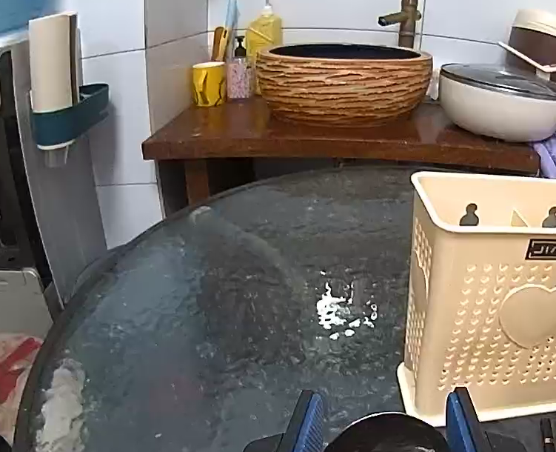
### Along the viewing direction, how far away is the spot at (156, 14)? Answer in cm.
88.9 cm or so.

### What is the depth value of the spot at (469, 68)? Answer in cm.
Close to 88.6 cm.

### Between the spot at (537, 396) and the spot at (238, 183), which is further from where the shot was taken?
The spot at (238, 183) is the more distant one.

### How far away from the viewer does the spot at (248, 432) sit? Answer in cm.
About 28.7 cm.

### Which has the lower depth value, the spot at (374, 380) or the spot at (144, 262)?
It's the spot at (374, 380).

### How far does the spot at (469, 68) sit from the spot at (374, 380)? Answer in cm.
Around 80.4 cm, point to point.

